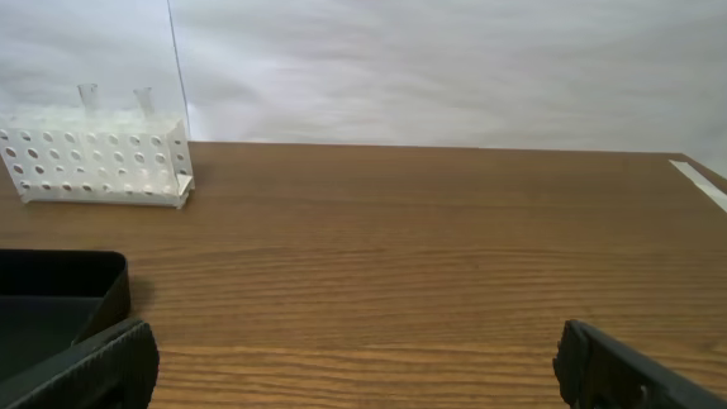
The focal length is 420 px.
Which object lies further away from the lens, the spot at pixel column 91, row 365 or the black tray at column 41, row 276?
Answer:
The black tray at column 41, row 276.
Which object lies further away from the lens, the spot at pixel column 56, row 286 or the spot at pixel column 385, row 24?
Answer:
The spot at pixel column 385, row 24.
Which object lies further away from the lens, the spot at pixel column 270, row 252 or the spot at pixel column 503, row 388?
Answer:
The spot at pixel column 270, row 252.
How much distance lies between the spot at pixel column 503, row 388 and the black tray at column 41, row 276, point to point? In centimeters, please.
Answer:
Approx. 36.0 cm.
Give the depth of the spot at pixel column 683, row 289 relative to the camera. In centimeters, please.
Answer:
Approx. 38.6 cm.
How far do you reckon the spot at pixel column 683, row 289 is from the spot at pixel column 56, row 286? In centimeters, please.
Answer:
Approx. 54.9 cm.
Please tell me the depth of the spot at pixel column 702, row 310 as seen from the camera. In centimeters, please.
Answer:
Approx. 36.2 cm.
